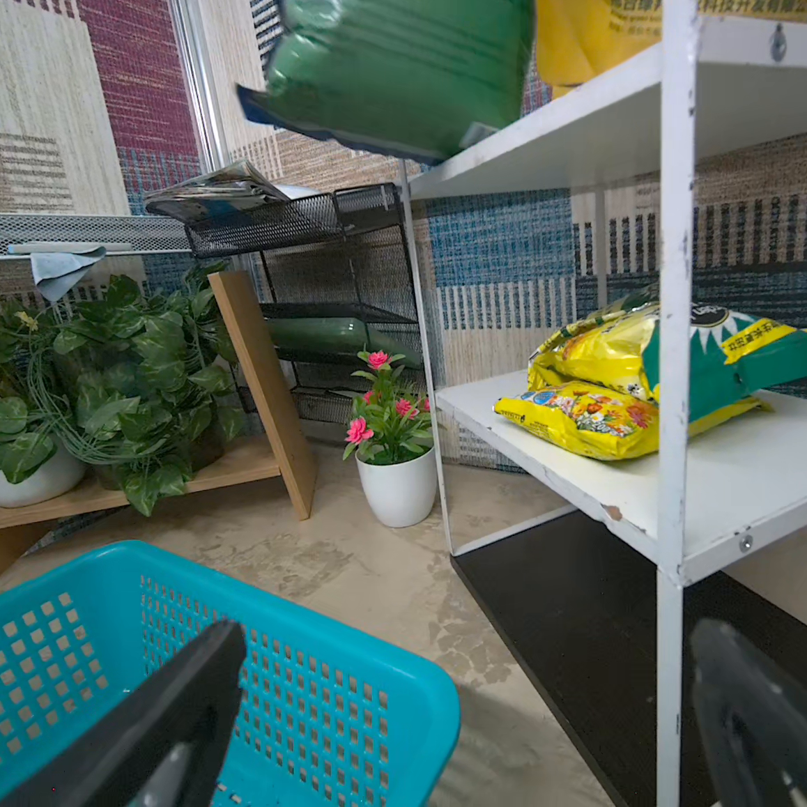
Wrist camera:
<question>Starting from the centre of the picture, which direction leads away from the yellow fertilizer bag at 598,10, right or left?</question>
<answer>left</answer>
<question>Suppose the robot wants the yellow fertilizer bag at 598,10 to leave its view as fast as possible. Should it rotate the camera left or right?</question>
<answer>left</answer>
